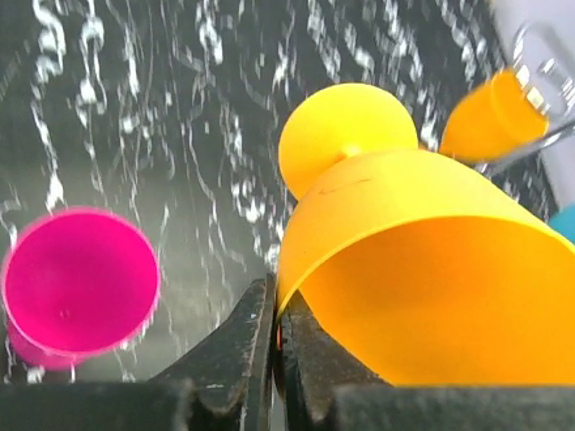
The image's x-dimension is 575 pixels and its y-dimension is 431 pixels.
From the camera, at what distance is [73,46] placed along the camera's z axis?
503 millimetres

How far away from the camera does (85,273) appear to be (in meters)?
0.348

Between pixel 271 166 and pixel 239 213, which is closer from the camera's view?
pixel 239 213

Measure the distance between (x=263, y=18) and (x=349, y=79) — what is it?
0.434 ft

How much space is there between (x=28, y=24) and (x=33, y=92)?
74 mm

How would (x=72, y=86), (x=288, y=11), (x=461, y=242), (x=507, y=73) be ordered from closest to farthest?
(x=461, y=242) → (x=72, y=86) → (x=507, y=73) → (x=288, y=11)

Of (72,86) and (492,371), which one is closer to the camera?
(492,371)

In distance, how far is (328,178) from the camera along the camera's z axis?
0.159m

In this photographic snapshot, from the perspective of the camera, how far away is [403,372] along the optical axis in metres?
0.170

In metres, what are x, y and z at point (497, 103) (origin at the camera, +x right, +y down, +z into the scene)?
(0.211, -0.112, 0.517)

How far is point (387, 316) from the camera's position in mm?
185

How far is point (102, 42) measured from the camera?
51.9cm

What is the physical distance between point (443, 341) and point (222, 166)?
1.293ft

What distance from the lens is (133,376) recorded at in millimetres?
428

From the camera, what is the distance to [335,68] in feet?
2.172

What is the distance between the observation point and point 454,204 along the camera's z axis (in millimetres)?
114

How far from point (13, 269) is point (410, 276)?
0.213m

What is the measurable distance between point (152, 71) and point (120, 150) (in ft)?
0.330

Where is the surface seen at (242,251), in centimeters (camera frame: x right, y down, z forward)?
(-4.5, 3.6, 51.4)

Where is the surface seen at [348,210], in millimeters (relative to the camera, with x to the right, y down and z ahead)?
(15, -1, 128)

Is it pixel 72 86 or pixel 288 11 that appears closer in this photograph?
pixel 72 86

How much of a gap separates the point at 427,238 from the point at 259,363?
0.117m

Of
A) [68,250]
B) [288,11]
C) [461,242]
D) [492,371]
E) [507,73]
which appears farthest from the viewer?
[288,11]
